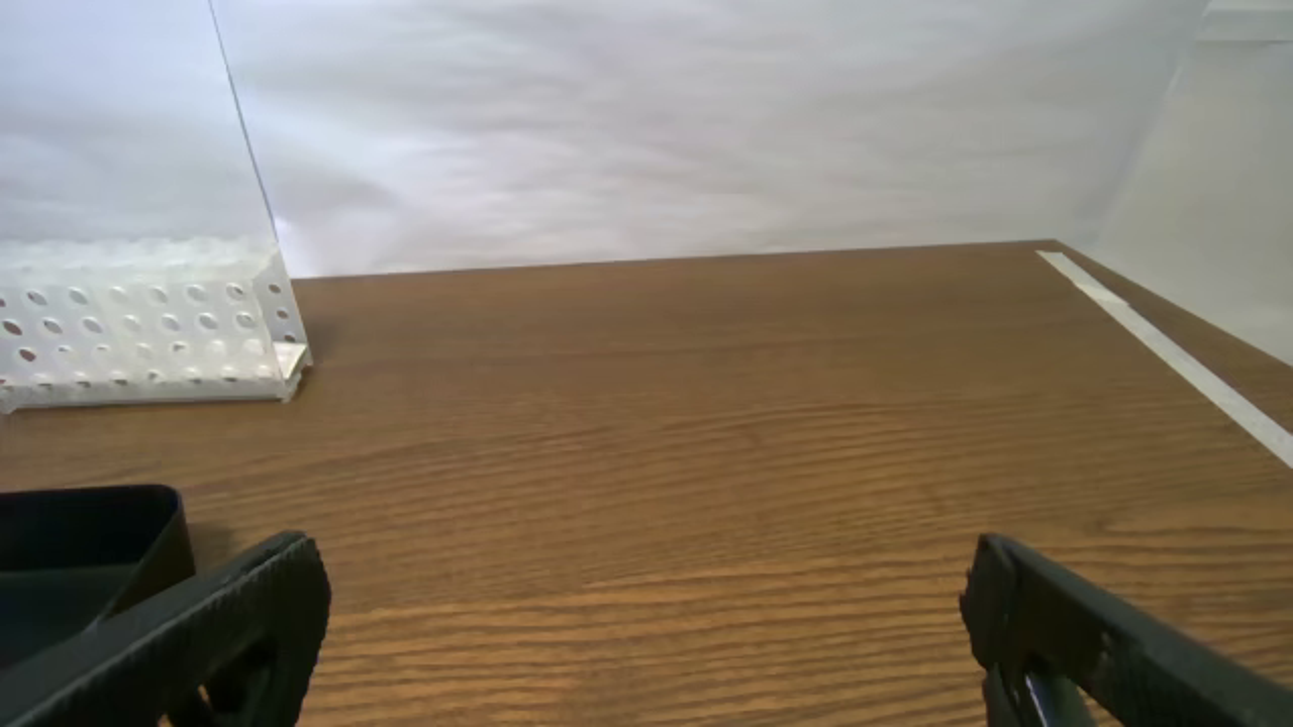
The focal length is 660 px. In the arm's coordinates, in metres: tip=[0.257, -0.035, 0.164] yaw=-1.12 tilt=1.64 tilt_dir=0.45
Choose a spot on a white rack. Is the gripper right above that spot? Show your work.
White rack: at (142, 320)
Going straight down, the gripper lands: below the picture
Error right in the picture ≈ -0.330 m
Error up in the picture ≈ 0.273 m
Picture right, in the arm's axes = (cos(yaw), sin(yaw)) = (cos(-1.12), sin(-1.12)) = (0.436, -0.900)
Picture up, in the arm's axes = (-sin(yaw), cos(yaw)) = (0.900, 0.436)
Move = error right · picture right + error up · picture up = -0.330 · (0.436, -0.900) + 0.273 · (0.900, 0.436) = (0.102, 0.416) m
Target = tip + move = (0.257, -0.035) + (0.102, 0.416) = (0.359, 0.381) m
Distance to move = √(0.102² + 0.416²) = 0.428 m
Lined up (within 0.02 m)? 0.428 ≥ 0.02, so no
